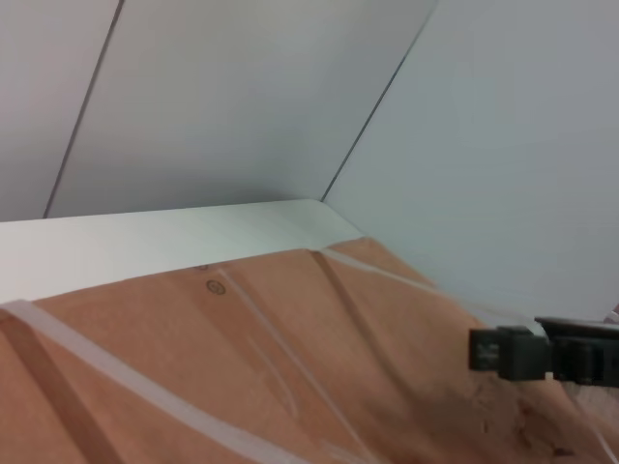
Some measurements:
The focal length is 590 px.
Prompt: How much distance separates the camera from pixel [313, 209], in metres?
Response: Roughly 0.886 metres.

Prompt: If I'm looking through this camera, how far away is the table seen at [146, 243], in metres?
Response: Roughly 0.601 metres.

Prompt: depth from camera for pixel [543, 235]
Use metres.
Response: Roughly 0.729 metres.

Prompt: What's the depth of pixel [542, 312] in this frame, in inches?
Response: Roughly 29.1 inches.

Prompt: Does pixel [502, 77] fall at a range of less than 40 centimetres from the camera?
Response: No.

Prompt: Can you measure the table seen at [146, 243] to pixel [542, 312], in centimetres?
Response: Roughly 48.5 centimetres.

